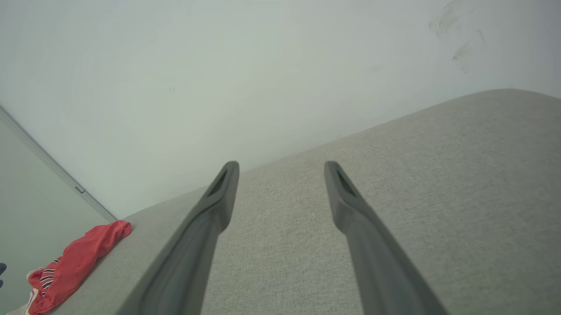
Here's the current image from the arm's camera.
Distance of pixel (438, 134) from the lens? Measure in metres. Just the number.

0.324

Which has more distance from the camera: pixel (498, 126) or pixel (474, 270)?

pixel (498, 126)

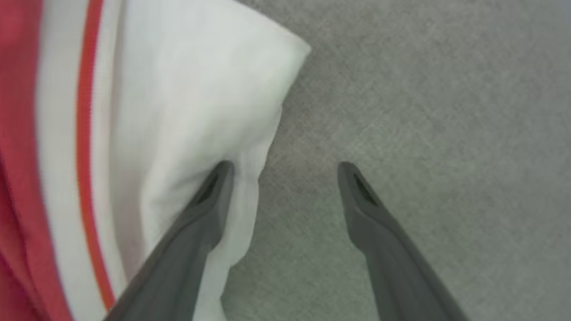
Distance of pixel (512, 266) from the lens? Measure in metres. Just the number.

0.158

